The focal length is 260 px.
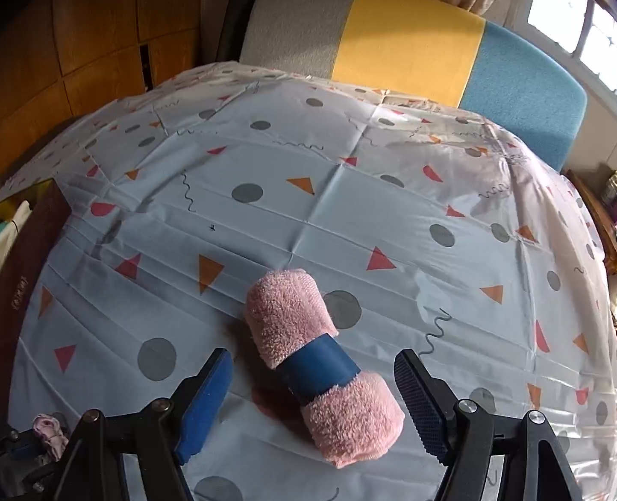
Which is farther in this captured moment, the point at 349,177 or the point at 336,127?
the point at 336,127

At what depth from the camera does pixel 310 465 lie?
0.118 m

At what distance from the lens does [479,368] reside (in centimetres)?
16.3

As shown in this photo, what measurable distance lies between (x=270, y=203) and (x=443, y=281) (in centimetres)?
17.4

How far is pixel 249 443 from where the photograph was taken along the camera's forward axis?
0.123 m

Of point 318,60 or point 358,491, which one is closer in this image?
point 358,491

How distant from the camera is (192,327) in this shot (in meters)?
0.165

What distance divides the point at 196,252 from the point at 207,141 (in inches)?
7.86

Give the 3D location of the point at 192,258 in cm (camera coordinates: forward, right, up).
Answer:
(19.9, -9.4, -0.4)

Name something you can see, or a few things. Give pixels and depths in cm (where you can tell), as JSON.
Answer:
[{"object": "rolled pink towel", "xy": [315, 359], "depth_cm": 12.9}, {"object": "scrunchie", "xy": [50, 433]}]

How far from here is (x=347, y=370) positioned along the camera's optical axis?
0.423ft

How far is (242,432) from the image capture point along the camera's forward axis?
0.127m

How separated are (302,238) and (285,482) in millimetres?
185

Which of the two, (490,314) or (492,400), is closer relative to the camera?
(492,400)

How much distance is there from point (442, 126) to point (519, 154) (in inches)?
6.66

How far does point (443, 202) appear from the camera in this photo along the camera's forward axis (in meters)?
0.289

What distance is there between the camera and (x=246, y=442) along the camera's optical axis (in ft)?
0.404

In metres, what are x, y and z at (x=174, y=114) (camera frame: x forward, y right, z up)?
(0.379, -0.236, 0.250)
